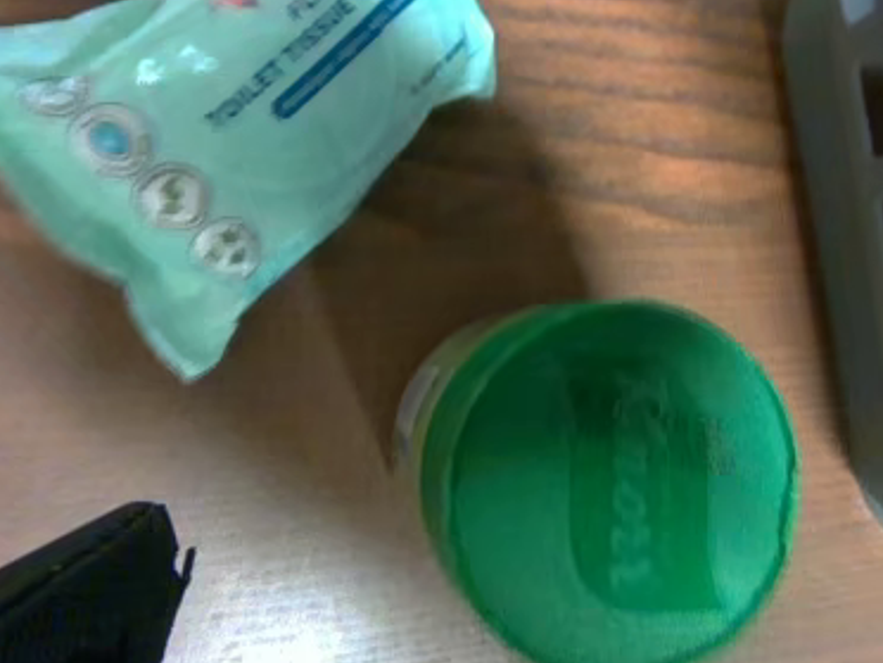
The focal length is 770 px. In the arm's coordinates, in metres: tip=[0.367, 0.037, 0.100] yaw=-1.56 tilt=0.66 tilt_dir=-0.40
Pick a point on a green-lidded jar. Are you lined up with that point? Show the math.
Green-lidded jar: pixel (601, 455)
Going straight down, the gripper lands at: (490, 512)
Gap right in the image ≈ 0.019 m
Gap up in the image ≈ 0.009 m
Image right, in the arm's axes = (cos(yaw), sin(yaw)) = (cos(-1.56), sin(-1.56)) = (0.011, -1.000)
Image up, in the arm's axes = (-sin(yaw), cos(yaw)) = (1.000, 0.011)
Move = gap right · image right + gap up · image up = 0.019 · (0.011, -1.000) + 0.009 · (1.000, 0.011) = (0.009, -0.019) m
Target = tip + move = (0.367, 0.037) + (0.009, -0.019) = (0.376, 0.018) m
Distance to move = √(0.009² + (-0.019)²) = 0.021 m
Lined up (within 0.02 m)? 0.021 ≥ 0.02, so no
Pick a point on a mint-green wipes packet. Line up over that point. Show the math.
Mint-green wipes packet: pixel (191, 120)
Going straight down, the gripper lands at: (490, 512)
Gap right in the image ≈ -0.055 m
Gap up in the image ≈ 0.074 m
Image right, in the arm's axes = (cos(yaw), sin(yaw)) = (cos(-1.56), sin(-1.56)) = (0.011, -1.000)
Image up, in the arm's axes = (-sin(yaw), cos(yaw)) = (1.000, 0.011)
Move = gap right · image right + gap up · image up = -0.055 · (0.011, -1.000) + 0.074 · (1.000, 0.011) = (0.073, 0.056) m
Target = tip + move = (0.367, 0.037) + (0.073, 0.056) = (0.440, 0.093) m
Distance to move = √(0.073² + 0.056²) = 0.092 m
Already lined up (within 0.02 m)? 0.092 ≥ 0.02, so no
